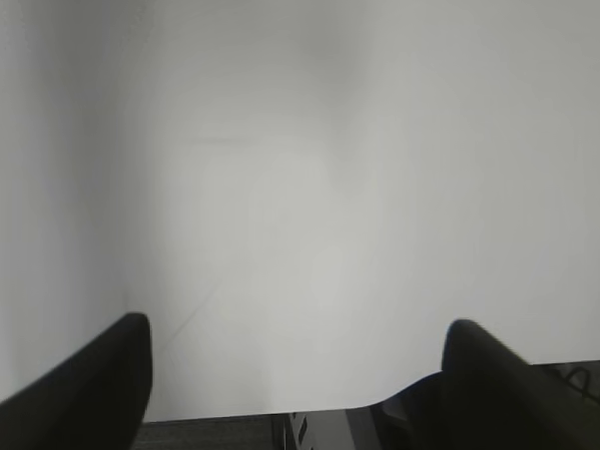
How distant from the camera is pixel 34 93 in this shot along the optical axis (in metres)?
0.241

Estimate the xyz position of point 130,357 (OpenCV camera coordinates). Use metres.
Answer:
(-0.036, 0.028, 0.105)

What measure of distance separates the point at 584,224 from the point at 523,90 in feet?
0.282

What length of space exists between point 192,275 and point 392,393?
0.474ft

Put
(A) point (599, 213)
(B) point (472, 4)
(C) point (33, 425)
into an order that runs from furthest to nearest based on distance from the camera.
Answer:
1. (A) point (599, 213)
2. (B) point (472, 4)
3. (C) point (33, 425)

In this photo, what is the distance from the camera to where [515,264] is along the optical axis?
0.286m

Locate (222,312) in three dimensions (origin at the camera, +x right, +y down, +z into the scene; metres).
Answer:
(-0.045, 0.051, 0.286)

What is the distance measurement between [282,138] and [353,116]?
3.9 centimetres

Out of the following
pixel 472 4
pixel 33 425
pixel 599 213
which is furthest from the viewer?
pixel 599 213

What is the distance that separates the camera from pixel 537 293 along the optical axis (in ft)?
0.961

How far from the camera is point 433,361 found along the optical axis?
0.999 feet

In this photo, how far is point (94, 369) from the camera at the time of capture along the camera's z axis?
91 mm

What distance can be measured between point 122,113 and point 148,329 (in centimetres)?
16.2

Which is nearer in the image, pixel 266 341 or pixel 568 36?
pixel 568 36

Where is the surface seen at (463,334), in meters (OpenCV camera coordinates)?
(0.036, 0.024, 0.110)

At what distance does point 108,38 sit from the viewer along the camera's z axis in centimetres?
23.5

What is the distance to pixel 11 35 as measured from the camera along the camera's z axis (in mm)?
232

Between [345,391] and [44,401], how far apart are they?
9.81 inches

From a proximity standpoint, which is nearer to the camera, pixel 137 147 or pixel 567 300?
pixel 137 147

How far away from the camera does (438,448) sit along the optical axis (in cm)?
32.4

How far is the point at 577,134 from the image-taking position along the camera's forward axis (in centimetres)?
26.4

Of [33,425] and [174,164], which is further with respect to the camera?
[174,164]

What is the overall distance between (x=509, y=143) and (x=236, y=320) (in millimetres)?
181
